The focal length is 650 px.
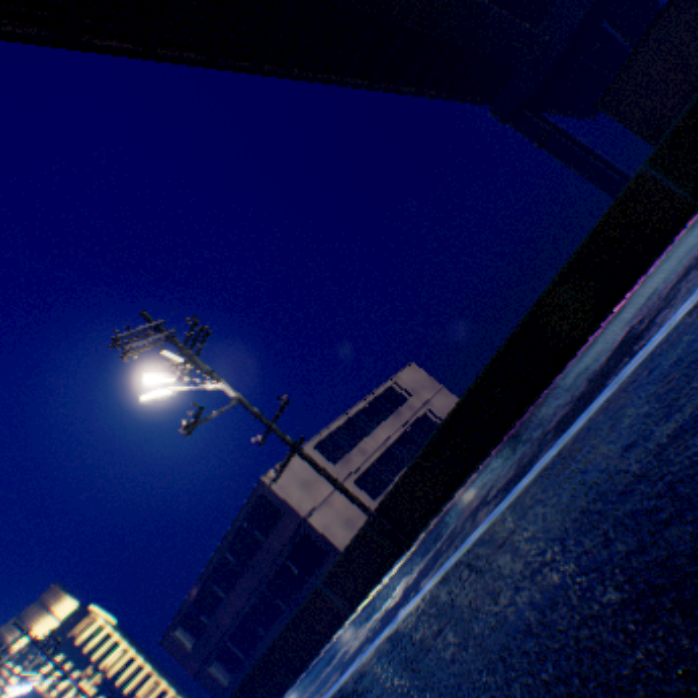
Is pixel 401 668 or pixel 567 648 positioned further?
pixel 401 668

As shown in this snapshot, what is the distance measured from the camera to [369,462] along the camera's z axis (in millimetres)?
37889

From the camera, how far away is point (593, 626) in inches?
86.1

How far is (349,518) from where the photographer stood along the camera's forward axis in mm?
33707

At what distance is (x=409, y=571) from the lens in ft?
37.1

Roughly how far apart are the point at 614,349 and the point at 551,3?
1677 inches

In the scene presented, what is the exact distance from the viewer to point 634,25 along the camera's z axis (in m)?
59.4

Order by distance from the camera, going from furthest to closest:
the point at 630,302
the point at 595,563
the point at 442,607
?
the point at 630,302, the point at 442,607, the point at 595,563

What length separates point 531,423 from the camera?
35.4 feet

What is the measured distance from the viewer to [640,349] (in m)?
5.79

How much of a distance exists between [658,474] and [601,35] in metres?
67.3

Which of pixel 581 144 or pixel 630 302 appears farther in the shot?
pixel 581 144

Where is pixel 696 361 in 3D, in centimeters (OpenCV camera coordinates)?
(199, 7, 354)

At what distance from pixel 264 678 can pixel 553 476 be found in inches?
762

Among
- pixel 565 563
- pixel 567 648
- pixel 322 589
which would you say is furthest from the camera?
pixel 322 589

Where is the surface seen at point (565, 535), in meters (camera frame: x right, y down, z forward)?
(1.18, 1.00, 3.42)

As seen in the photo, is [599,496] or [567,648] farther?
[599,496]

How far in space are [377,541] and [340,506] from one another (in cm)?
1703

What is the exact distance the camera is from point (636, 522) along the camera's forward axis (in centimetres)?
254

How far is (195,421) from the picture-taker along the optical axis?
16.1m

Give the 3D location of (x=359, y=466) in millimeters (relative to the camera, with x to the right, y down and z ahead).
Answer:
(742, 6742, 37214)

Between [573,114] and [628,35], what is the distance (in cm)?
1277

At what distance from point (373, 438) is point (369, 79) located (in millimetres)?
20546
